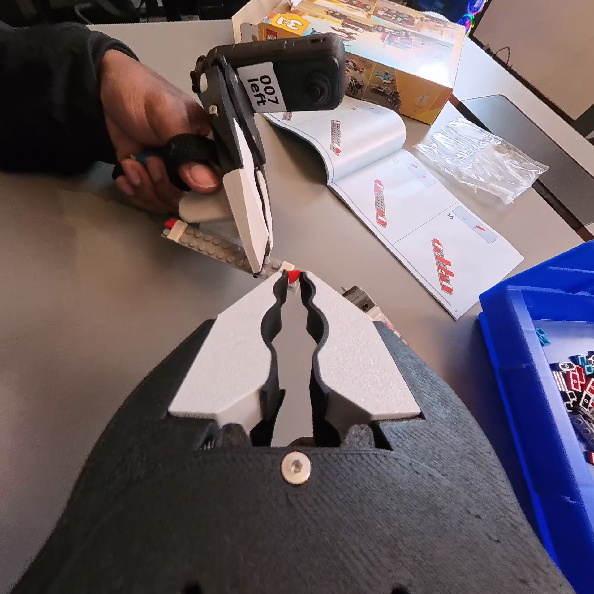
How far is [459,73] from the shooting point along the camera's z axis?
1.393 ft

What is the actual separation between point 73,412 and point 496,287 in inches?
12.95

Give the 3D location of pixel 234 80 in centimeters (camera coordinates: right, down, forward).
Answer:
(-4.5, -15.4, 17.8)

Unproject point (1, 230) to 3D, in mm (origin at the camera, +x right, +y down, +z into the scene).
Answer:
(-260, -58, 219)

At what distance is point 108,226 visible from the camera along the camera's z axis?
234 millimetres

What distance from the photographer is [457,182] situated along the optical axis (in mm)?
315

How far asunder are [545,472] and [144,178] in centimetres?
34.4

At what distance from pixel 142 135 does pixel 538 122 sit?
56.0cm

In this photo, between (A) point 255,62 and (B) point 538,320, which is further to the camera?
(B) point 538,320

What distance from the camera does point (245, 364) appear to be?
0.08m

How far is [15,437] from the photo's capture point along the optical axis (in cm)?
16.4

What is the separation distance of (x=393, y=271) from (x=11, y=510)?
12.85 inches

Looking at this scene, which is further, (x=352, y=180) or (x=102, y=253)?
(x=352, y=180)

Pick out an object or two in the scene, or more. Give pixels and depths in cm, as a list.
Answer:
- desk (64, 289): 20.6 cm

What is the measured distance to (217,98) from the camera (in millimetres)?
153

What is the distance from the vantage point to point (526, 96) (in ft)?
1.39

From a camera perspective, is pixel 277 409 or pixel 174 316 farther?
pixel 174 316

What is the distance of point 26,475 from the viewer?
0.16 meters
